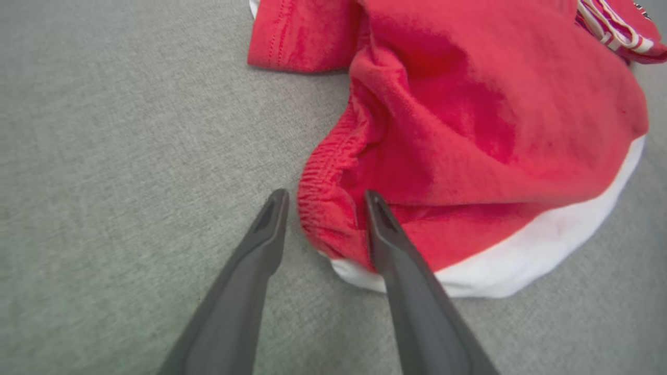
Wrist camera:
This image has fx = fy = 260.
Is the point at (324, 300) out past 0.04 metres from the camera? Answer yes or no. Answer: yes
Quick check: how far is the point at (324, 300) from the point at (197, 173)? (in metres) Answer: 0.077 metres
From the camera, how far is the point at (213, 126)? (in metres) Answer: 0.123 metres
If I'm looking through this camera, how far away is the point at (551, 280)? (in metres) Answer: 0.123 metres
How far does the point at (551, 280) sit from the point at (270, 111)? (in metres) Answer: 0.166 metres
